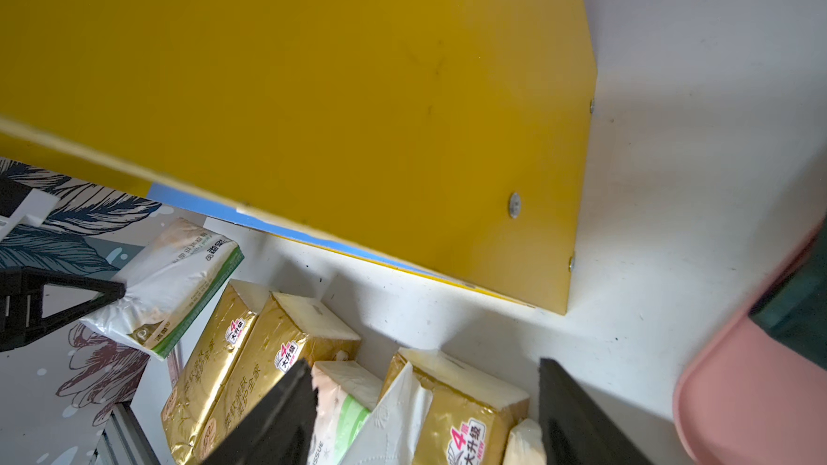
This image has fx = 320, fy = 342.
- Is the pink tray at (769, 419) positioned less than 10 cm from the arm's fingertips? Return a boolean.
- False
